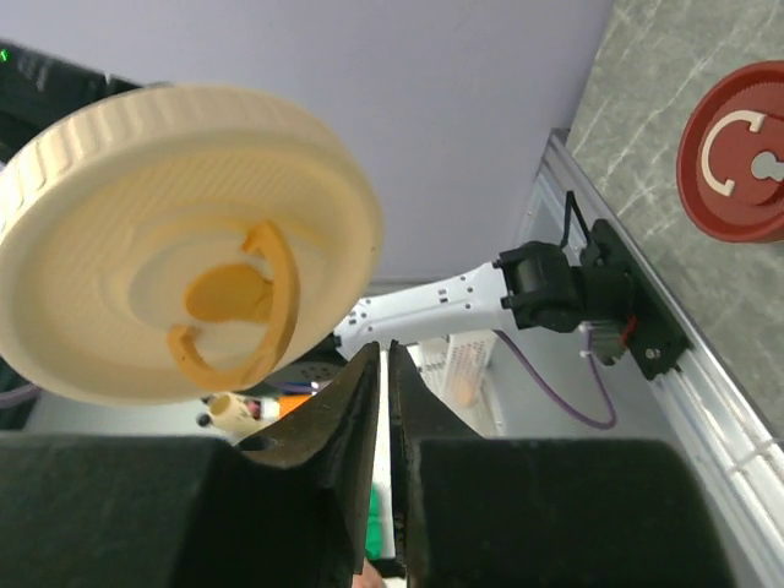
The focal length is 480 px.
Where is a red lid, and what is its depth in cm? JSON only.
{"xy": [730, 153], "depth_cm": 32.6}
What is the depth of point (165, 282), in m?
0.139
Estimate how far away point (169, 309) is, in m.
0.147
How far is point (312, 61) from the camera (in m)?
0.613
